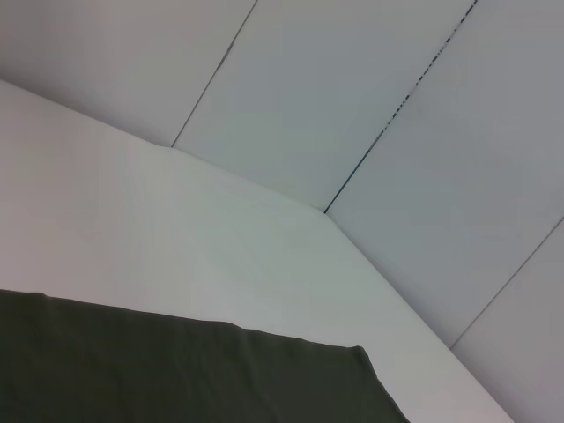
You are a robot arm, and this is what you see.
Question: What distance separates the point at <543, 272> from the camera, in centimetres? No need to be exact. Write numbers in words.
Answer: Eighty-three centimetres

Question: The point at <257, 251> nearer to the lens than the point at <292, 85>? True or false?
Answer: True

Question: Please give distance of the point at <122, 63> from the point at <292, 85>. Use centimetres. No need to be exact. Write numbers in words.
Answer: Thirty centimetres

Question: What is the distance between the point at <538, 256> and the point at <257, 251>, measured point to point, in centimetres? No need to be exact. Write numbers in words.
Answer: Forty-four centimetres

